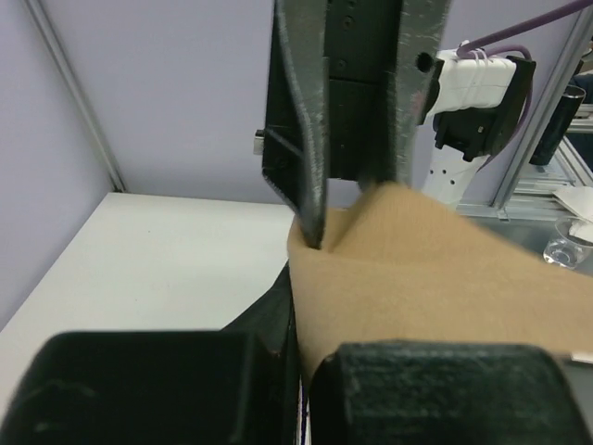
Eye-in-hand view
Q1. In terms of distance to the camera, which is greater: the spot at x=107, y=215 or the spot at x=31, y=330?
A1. the spot at x=107, y=215

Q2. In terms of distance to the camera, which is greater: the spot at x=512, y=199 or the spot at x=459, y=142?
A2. the spot at x=512, y=199

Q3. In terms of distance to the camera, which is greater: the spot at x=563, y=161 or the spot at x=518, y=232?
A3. the spot at x=563, y=161

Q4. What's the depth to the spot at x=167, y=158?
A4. 37.7 inches

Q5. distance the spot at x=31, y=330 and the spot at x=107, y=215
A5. 12.7 inches

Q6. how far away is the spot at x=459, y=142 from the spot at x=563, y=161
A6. 30.6 inches

